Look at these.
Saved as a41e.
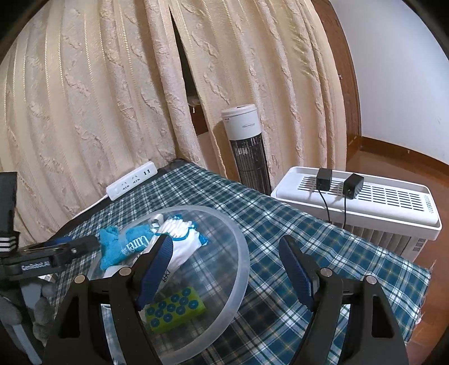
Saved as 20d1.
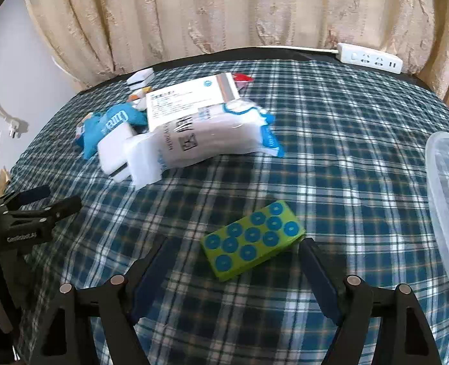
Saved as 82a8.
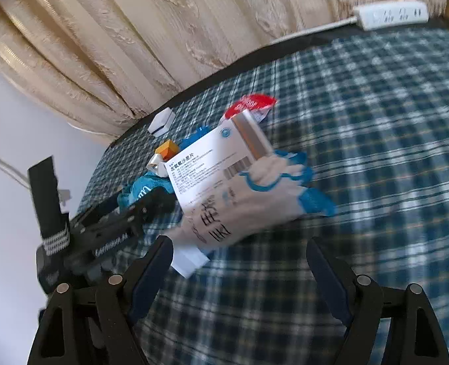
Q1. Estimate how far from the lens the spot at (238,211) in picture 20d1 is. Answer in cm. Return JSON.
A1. {"result_cm": 14.5}

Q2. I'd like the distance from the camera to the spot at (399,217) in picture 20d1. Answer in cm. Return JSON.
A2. {"result_cm": 11.1}

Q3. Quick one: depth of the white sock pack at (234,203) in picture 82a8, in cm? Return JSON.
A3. {"result_cm": 13.1}

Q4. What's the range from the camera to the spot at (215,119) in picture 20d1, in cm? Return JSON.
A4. {"result_cm": 15.1}

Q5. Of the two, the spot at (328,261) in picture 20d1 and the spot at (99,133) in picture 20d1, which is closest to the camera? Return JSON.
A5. {"result": "spot at (328,261) in picture 20d1"}

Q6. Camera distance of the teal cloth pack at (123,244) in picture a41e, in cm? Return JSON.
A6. {"result_cm": 19.1}

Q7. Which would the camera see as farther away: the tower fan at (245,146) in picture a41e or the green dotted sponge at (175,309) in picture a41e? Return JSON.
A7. {"result": "tower fan"}

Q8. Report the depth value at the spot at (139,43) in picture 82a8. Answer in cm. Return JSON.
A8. {"result_cm": 34.1}

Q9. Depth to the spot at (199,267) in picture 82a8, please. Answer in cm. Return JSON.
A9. {"result_cm": 17.0}

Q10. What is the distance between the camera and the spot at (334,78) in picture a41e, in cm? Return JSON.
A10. {"result_cm": 73.0}

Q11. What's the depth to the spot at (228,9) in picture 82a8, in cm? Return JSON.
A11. {"result_cm": 28.3}

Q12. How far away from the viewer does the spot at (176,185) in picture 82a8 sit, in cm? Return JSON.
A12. {"result_cm": 19.6}

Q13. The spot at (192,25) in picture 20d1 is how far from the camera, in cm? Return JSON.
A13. {"result_cm": 36.5}

